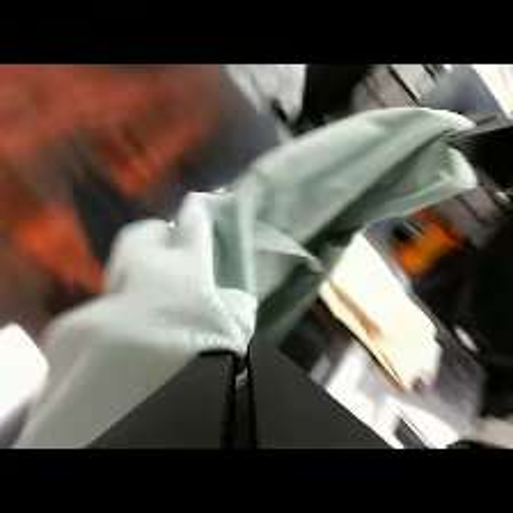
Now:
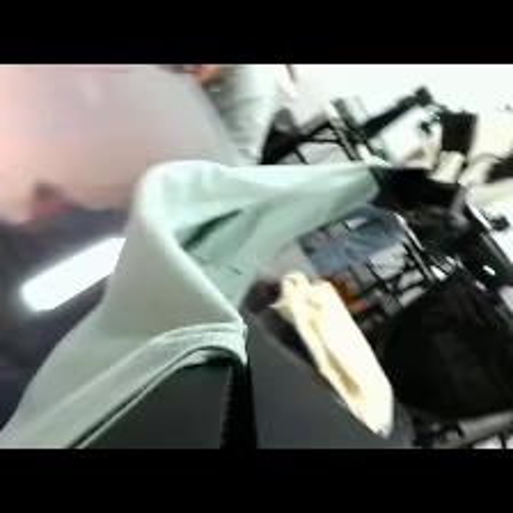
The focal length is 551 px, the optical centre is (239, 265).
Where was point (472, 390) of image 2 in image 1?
out of view
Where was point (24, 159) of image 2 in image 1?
out of view
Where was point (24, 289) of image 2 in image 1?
out of view
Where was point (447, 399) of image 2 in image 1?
out of view
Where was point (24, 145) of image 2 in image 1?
out of view
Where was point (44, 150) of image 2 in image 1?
out of view
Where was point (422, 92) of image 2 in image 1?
out of view
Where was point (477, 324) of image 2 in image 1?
out of view
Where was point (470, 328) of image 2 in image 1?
out of view
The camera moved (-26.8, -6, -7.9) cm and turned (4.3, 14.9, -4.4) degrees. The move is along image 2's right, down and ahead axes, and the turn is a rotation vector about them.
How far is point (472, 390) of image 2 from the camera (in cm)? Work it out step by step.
In image 1: out of view, so can't triangulate
Estimated depth ~ 173.9 cm
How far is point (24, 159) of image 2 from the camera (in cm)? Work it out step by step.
In image 1: out of view, so can't triangulate
Estimated depth ~ 63.0 cm
